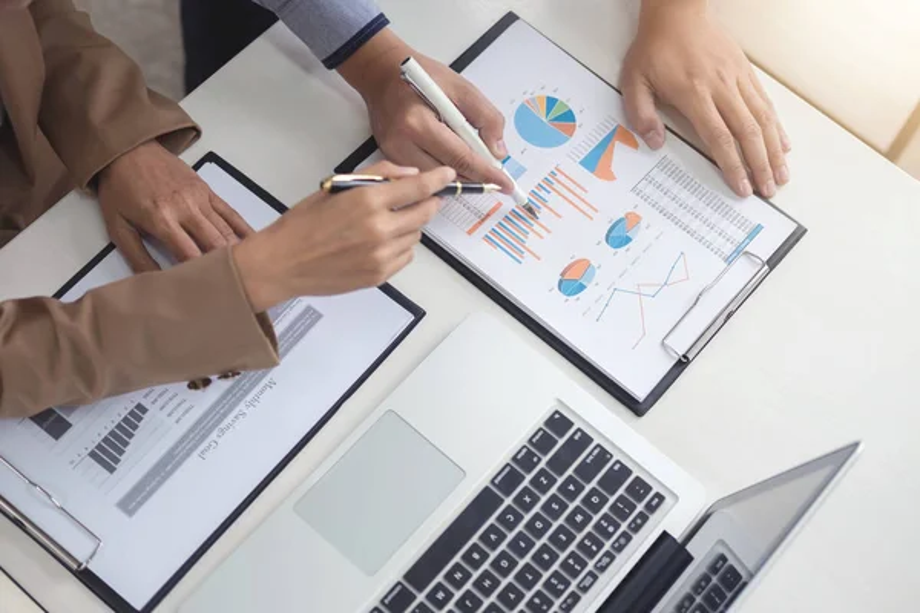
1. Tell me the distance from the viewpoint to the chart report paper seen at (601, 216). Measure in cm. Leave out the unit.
112.8
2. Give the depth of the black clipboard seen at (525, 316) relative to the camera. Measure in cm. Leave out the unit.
110.0
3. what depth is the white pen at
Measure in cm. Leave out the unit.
110.4
